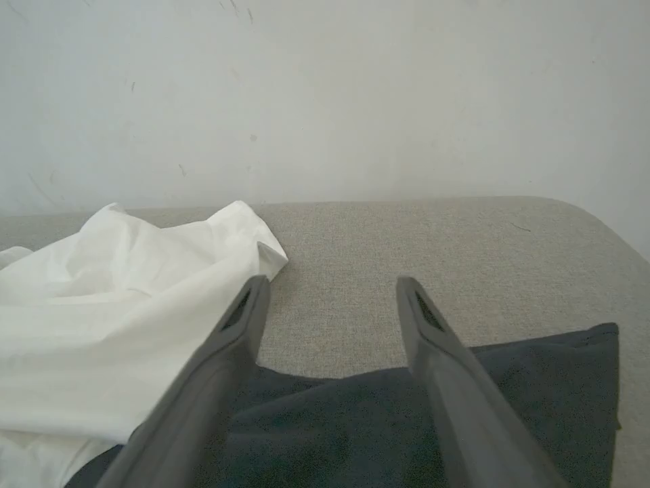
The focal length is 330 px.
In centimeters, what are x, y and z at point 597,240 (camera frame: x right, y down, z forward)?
(29.5, -0.4, 34.7)

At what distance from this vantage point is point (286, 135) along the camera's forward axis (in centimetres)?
49.3

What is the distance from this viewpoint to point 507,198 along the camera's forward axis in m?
0.43

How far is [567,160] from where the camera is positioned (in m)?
0.50

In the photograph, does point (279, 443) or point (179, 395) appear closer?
point (179, 395)

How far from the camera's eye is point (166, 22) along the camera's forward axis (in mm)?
405

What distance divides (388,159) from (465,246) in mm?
229

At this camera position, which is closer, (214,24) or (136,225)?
(136,225)

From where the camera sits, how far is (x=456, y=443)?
0.203 feet

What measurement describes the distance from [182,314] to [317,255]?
136 mm

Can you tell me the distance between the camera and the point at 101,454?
0.19m

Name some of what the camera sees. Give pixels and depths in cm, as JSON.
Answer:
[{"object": "pale wall", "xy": [336, 102], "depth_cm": 46.0}]

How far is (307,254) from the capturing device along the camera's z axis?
32.7 cm

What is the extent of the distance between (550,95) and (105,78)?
0.61 m

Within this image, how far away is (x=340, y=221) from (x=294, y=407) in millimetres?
230

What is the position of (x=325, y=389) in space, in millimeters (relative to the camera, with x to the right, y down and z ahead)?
(0, 82, 190)

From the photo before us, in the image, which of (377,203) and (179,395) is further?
(377,203)

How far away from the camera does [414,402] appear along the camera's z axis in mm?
181
